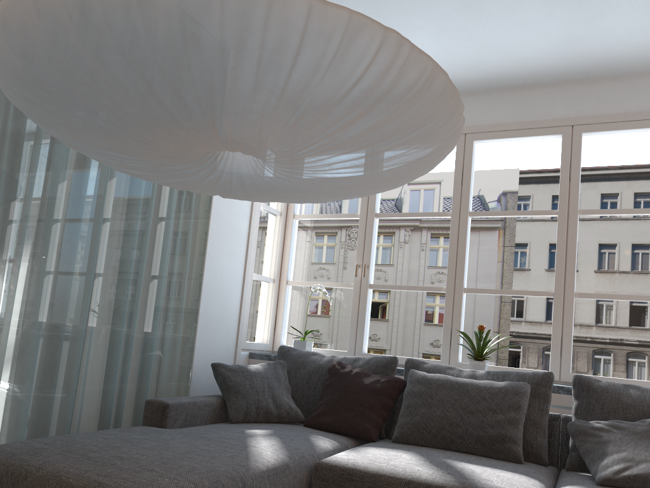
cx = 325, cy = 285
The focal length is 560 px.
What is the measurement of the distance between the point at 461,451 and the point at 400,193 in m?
62.2

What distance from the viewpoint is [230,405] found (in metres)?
3.12

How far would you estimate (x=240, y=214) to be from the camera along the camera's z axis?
154 inches

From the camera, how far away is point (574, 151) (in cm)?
362

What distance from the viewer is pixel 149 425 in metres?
2.81

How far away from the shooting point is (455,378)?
3045mm

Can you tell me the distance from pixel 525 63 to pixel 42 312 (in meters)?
3.13

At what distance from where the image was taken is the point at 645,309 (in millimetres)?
50322

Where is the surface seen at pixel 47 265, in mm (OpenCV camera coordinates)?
(-1263, -93, 2559)

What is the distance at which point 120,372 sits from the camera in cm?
298

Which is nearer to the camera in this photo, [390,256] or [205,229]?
[205,229]

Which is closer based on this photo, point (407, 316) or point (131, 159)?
point (131, 159)

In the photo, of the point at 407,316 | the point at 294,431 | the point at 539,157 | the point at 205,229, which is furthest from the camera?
the point at 407,316

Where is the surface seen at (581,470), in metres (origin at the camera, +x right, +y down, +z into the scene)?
(1.23, 0.88, 2.69)

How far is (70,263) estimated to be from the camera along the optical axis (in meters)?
2.67

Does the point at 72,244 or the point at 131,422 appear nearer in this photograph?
the point at 72,244

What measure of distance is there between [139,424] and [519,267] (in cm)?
5833

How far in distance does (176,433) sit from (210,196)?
160 centimetres

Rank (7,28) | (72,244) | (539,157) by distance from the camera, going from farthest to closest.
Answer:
1. (539,157)
2. (72,244)
3. (7,28)

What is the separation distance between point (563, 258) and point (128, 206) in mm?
2632

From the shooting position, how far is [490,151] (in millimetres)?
28344

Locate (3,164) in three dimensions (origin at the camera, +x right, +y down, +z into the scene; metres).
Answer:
(-1.35, -0.51, 2.35)

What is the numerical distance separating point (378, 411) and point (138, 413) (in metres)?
1.33
